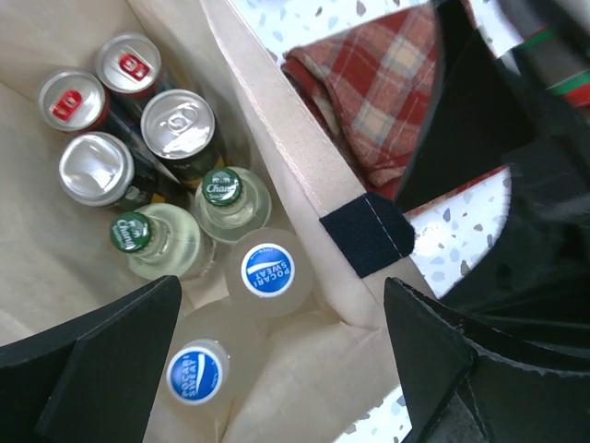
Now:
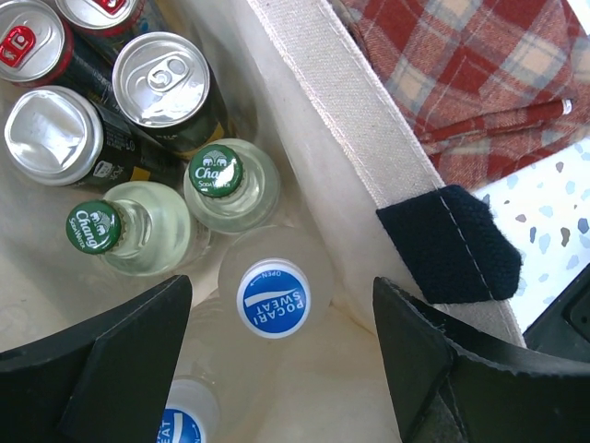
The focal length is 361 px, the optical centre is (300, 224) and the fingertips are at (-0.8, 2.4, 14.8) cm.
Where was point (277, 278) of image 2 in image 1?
[269, 253]
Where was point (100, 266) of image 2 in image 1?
[122, 276]
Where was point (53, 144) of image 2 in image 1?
[98, 174]
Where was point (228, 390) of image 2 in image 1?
[235, 351]
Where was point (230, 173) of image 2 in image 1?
[233, 187]
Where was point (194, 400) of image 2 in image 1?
[213, 348]
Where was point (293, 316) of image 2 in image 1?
[282, 279]
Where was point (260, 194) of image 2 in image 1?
[255, 207]
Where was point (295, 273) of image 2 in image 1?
[282, 249]
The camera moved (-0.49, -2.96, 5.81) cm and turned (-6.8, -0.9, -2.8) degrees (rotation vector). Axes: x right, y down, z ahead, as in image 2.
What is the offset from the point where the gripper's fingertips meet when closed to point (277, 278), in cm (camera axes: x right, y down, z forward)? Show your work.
Match in image 1: (269, 253)
Lens distortion: small
With the camera's turn undone = (269, 253) rotated by (6.8, 0.9, 2.8) degrees = (274, 209)
Shift in y = 209 - 278 = -69 px
Pixels from centre = 209 - 224 = -15 px
Depth = (focal length * move down - pixels from centre * move ahead) / shift = (361 * (-2.96) - (-15) * 5.81) / (-69) = (-1068.56 - (-87.15)) / (-69) = -981.41 / (-69) = 14.2 cm
Right of the camera = (x - centre x) * depth / focal length = (277 - 300) * 14.2 / 361 = -0.9 cm
Down from the camera = (y - centre y) * depth / focal length = (278 - 224) * 14.2 / 361 = 2.1 cm
Offset = (right, down, depth) - fingertips = (-0.9, 2.1, 14.2) - (-0.8, 2.4, 14.8) = (-0.1, -0.3, -0.6) cm
If I closed now, would that point be between the fingertips? yes
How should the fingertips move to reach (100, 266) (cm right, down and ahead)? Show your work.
Match in image 1: (122, 276)
Lens distortion: small
With the camera's turn undone = (122, 276) rotated by (6.8, 0.9, 2.8) degrees = (129, 224)
Shift in y = 224 - 266 = -42 px
Pixels from centre = 224 - 224 = 0 px
Depth = (focal length * move down - pixels from centre * move ahead) / shift = (361 * (-2.96) - 0 * 5.81) / (-42) = (-1068.56 - 0) / (-42) = -1068.56 / (-42) = 25.4 cm
Right of the camera ≈ -14.2 cm
Down from the camera ≈ 3.0 cm
Offset = (right, down, depth) - fingertips = (-14.2, 3.0, 25.4) - (-0.8, 2.4, 14.8) = (-13.4, 0.6, 10.6) cm
If I closed now, would that point be between the fingertips? no
